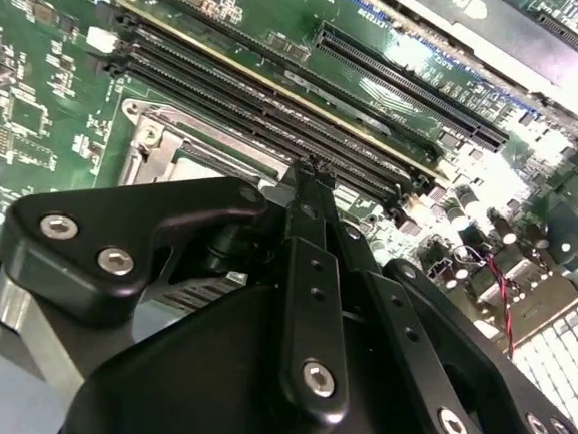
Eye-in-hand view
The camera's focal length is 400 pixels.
<question>Tell me how far into the scene pixel column 155, row 34 sits, measured from the camera. Use centimetres.</question>
<answer>About 15.5cm</answer>
<question>What's the depth to pixel column 173, row 85 in centimetres?</question>
<answer>About 16.6cm</answer>
<question>Which is the far one, pixel column 62, row 101 or pixel column 14, row 355?</question>
<answer>Pixel column 62, row 101</answer>
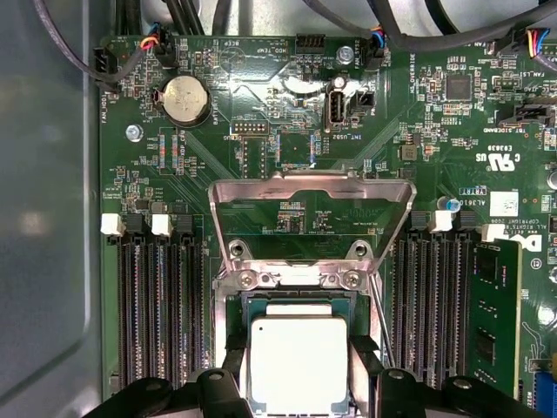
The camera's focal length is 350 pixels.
<question>Tell me how far into the scene pixel column 142, row 266 sits, measured from the camera. Use centimetres.</question>
<answer>About 15.3cm</answer>
<question>What's the depth to pixel column 528, row 91 in centimetres?</question>
<answer>About 15.5cm</answer>
<question>Which is the far one, pixel column 60, row 266 or pixel column 117, row 351?</question>
<answer>Pixel column 117, row 351</answer>
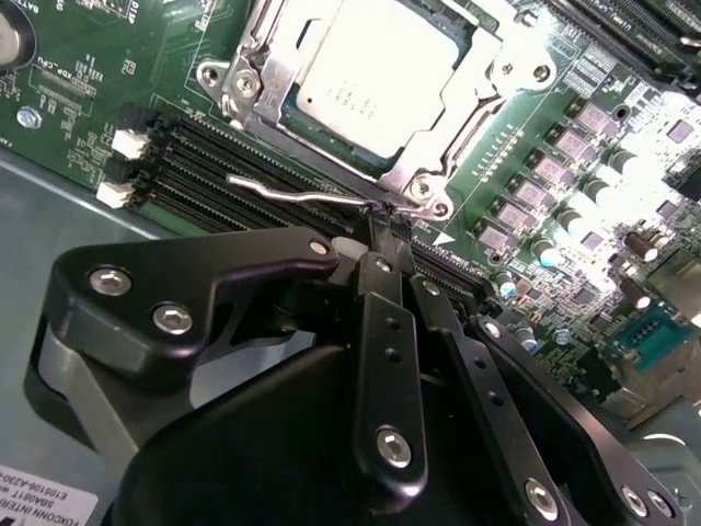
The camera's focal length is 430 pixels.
<question>Tell me how far into the scene pixel column 504, row 404 sits, measured from the camera. Use centimetres.</question>
<answer>About 8.4cm</answer>
<question>What's the depth to pixel column 186, row 125 in centimetres?</question>
<answer>About 15.0cm</answer>
<question>Which is the far one, pixel column 280, row 127 or pixel column 334, row 431?</question>
<answer>Pixel column 280, row 127</answer>
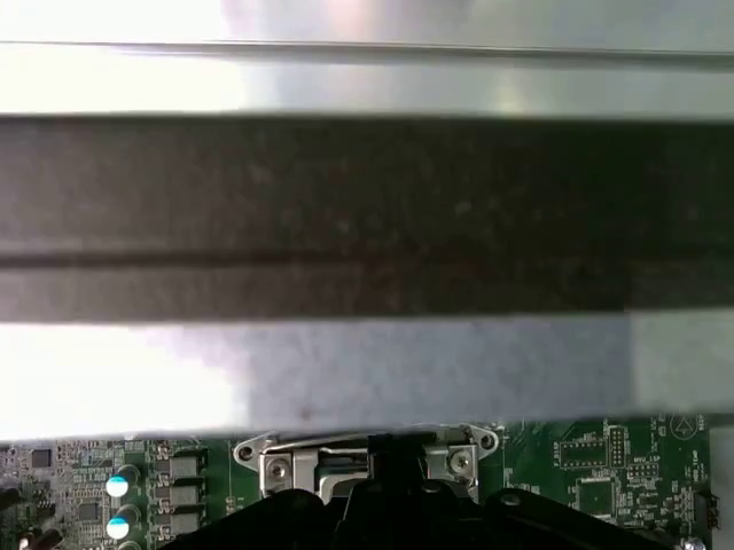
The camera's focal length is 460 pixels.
<question>Tell me how far into the scene pixel column 299, row 480 sits, measured from the camera. Use centimetres.</question>
<answer>About 16.7cm</answer>
<question>What's the depth to pixel column 437, row 445 in centimetres?</question>
<answer>About 17.2cm</answer>
